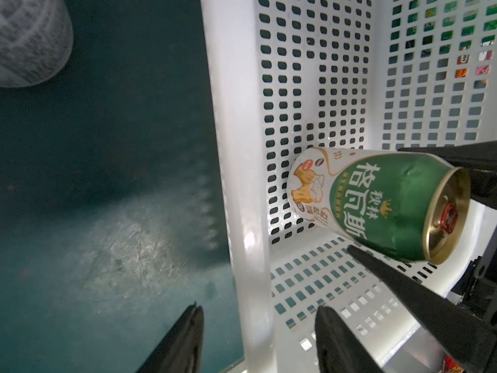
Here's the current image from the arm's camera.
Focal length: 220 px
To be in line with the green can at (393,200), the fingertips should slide 7 cm to the right.
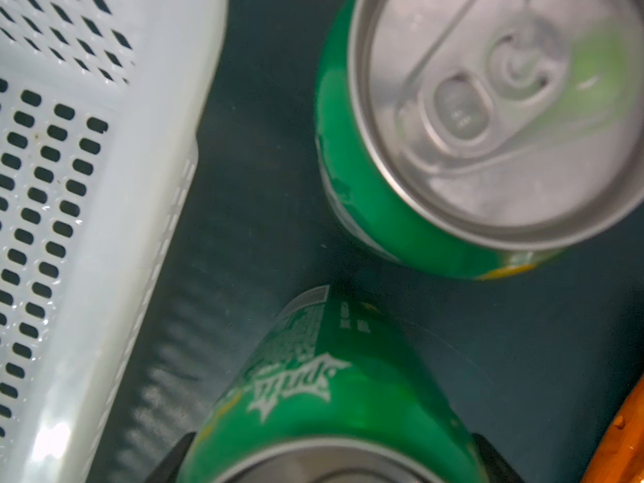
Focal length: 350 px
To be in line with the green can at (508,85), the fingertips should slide 3 cm to the right.
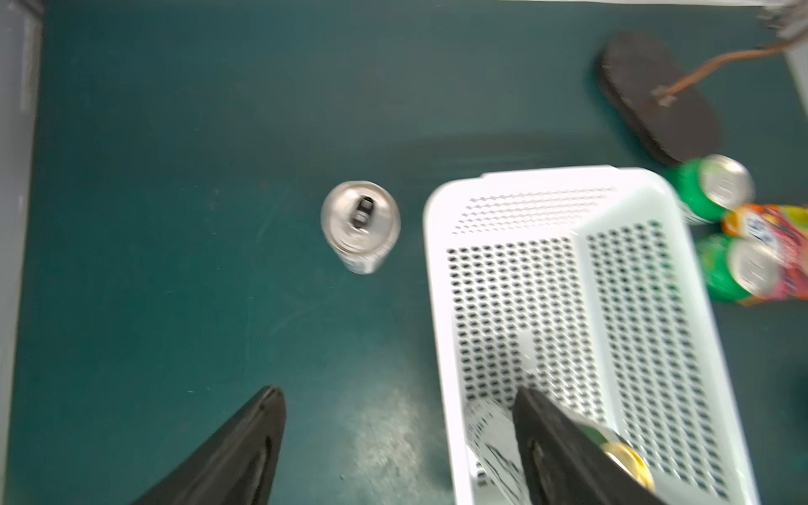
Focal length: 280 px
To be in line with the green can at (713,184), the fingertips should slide 30 cm to the right.
